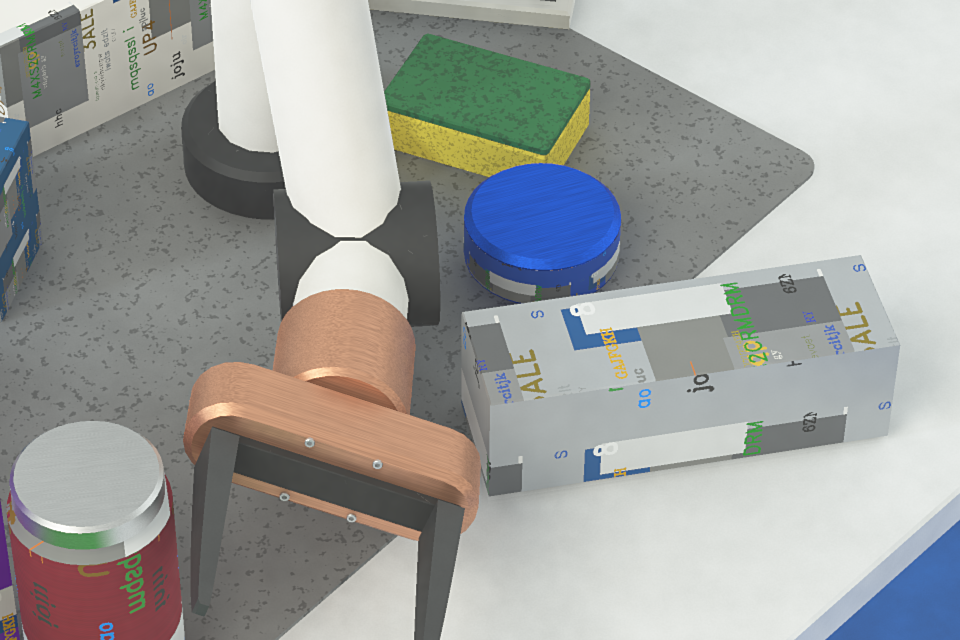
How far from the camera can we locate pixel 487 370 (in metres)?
1.621

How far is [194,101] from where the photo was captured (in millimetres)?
1817

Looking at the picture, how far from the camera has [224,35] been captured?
5.708 feet

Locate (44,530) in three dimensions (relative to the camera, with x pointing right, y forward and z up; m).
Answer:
(-0.196, 1.462, -0.095)

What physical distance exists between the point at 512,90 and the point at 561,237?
125mm

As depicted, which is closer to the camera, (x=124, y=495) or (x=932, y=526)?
(x=124, y=495)

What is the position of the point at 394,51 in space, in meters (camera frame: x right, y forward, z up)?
(-0.050, 1.905, 0.157)

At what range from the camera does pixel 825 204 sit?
71.48 inches

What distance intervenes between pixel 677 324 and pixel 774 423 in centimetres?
7.2

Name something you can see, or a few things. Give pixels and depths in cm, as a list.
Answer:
- box [677, 374]: 162.0 cm
- sponge [484, 108]: 181.6 cm

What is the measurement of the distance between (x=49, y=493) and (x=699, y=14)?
2.047 feet

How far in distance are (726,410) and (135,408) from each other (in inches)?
12.15

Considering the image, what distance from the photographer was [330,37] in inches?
63.05

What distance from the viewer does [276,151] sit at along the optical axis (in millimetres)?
1787

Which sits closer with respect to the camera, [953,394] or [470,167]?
[953,394]

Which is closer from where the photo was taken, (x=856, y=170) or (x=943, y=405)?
(x=943, y=405)

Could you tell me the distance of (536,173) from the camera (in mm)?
1776

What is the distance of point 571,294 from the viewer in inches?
68.64
